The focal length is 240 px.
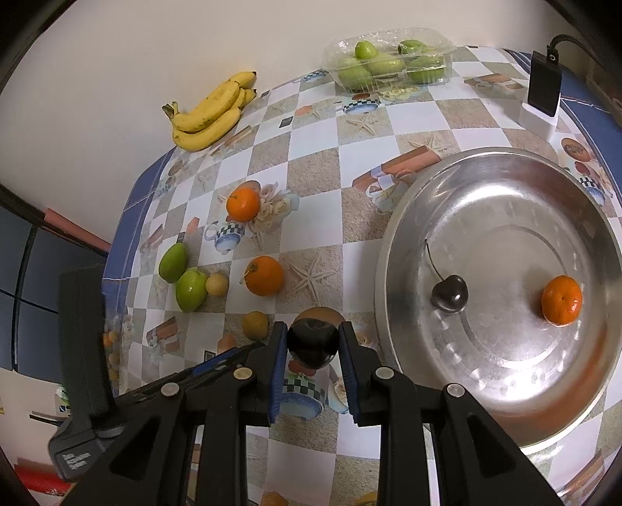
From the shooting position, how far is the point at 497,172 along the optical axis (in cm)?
14.3

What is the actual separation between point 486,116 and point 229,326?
378mm

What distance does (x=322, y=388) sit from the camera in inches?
6.87

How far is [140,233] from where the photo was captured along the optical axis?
0.42 metres

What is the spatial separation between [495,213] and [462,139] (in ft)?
0.31

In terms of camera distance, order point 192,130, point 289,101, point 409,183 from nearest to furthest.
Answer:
1. point 409,183
2. point 289,101
3. point 192,130

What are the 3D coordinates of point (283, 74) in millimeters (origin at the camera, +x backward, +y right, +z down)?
(-353, -51, -380)

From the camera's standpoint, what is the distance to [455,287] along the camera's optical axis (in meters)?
0.14

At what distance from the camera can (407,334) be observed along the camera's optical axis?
148 mm

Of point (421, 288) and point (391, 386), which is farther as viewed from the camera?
point (421, 288)

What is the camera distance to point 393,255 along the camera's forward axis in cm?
15.6

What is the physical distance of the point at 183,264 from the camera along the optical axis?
0.958 ft

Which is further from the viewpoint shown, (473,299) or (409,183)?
(409,183)

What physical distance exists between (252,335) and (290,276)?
2.57 inches

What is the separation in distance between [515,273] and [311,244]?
0.18 metres

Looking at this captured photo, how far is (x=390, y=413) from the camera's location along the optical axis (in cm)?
5.8

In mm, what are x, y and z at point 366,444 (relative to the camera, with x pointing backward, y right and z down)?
(-144, 43, 136)

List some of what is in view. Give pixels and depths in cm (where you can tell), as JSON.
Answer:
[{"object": "stemmed cherry", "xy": [448, 292], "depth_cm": 14.2}, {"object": "steel tray", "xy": [501, 420]}, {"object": "small orange", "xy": [561, 299]}, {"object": "black charger", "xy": [544, 90]}]
